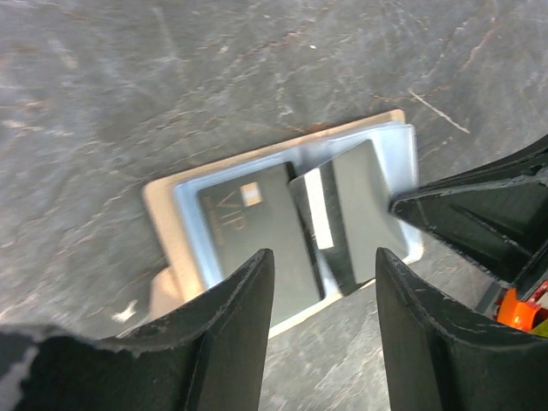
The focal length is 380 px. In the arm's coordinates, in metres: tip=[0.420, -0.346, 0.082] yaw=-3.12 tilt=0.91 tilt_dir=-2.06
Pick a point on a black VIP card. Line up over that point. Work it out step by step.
Black VIP card: pixel (249, 208)
Going straight down, the gripper lands at: (258, 232)
Offset right in the picture: about -0.005 m
Offset up in the picture: about 0.013 m
Picture right, in the arm's axes = (cos(yaw), sin(yaw)) = (cos(-3.12), sin(-3.12)) = (-1.000, -0.022)
Picture up, in the arm's axes = (-sin(yaw), cos(yaw)) = (0.022, -1.000)
Move = offset right * picture right + offset up * picture up = -0.005 * (-1.000, -0.022) + 0.013 * (0.022, -1.000) = (0.005, -0.013) m
New position = tip + move = (0.420, -0.346) + (0.005, -0.013) = (0.425, -0.359) m
Distance to move = sqrt(0.005^2 + (-0.013)^2) = 0.014 m
Lined up before the move (within 0.02 m)? 0.014 < 0.02, so yes
